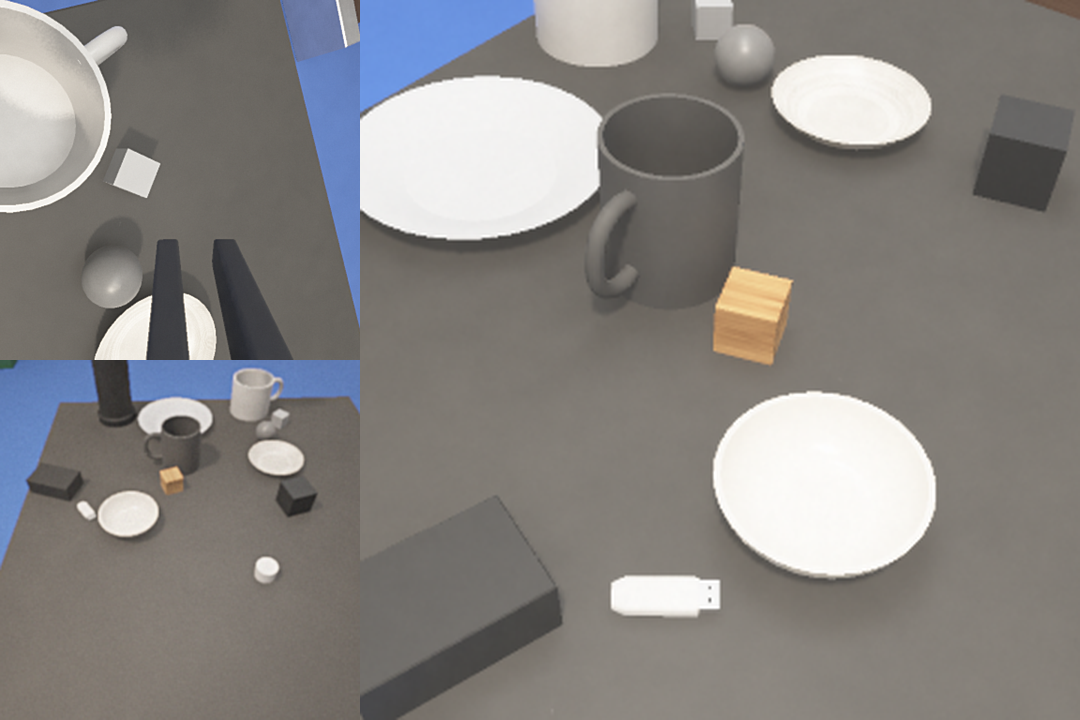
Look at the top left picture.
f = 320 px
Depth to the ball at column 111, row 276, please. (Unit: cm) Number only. 20.6
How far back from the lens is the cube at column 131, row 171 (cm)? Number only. 22.2
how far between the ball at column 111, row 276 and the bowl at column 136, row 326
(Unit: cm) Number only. 7.7
